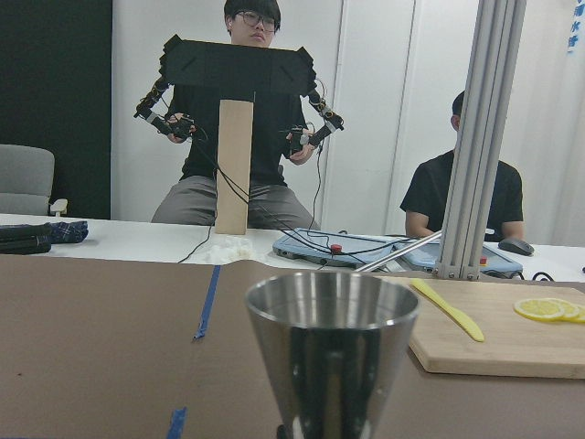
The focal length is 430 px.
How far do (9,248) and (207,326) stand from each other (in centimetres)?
69.6

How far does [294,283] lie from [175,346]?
0.311 meters

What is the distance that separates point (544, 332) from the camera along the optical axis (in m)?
0.499

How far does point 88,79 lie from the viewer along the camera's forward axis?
7.304ft

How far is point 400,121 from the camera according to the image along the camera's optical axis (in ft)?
8.493

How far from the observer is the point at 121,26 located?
2279 mm

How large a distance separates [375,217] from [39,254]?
2.069 m

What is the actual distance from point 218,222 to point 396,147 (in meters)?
1.660

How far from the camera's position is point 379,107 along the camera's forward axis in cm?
256.4

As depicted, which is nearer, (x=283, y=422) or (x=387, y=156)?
(x=283, y=422)

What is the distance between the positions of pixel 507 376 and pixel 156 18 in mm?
2445

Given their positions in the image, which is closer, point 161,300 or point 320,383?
point 320,383

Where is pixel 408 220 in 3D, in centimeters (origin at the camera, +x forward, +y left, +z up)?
(184.4, -49.9, 0.4)

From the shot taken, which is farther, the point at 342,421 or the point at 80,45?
the point at 80,45

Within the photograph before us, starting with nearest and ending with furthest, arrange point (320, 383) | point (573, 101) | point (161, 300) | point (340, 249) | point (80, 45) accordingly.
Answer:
point (320, 383)
point (161, 300)
point (340, 249)
point (80, 45)
point (573, 101)

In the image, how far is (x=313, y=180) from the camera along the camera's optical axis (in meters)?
2.628

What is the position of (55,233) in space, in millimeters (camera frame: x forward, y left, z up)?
(1045, 585, -29)

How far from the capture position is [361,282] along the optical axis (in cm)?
17.1

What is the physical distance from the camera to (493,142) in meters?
0.659

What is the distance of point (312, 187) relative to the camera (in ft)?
8.653

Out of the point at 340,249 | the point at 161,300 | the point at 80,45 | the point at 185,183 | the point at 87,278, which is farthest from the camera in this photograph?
the point at 80,45

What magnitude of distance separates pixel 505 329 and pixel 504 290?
0.150m

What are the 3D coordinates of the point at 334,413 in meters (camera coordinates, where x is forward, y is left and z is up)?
(0.139, -0.013, -0.063)
